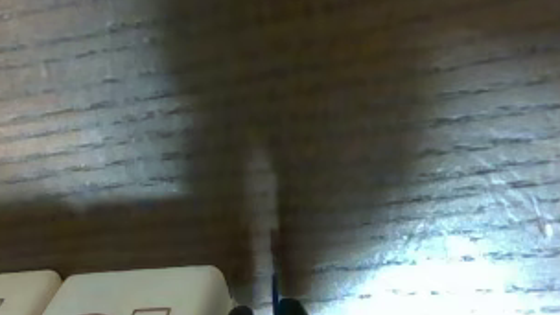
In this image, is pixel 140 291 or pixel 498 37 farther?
pixel 140 291

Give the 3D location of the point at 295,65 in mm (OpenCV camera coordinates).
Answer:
(2, -12, 80)

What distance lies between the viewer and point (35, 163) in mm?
94

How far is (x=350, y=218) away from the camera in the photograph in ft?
0.30

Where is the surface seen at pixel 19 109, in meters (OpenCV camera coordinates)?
(-0.040, -0.007, 0.090)

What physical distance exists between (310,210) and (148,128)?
27 mm

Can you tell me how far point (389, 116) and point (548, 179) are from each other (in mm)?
23

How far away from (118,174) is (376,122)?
4.1 cm

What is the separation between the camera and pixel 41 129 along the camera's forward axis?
91 mm

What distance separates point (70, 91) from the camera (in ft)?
0.28

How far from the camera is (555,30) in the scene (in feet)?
0.24

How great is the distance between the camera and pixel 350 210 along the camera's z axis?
9.1 centimetres

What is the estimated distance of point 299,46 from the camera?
0.260 ft

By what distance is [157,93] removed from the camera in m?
0.09

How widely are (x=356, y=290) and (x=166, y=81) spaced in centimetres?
4.5

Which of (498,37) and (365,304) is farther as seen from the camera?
(365,304)

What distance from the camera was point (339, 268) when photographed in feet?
0.32

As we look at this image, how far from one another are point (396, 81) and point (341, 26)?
11 mm

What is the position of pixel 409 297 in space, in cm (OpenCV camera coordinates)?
(2.1, 2.2, 9.7)
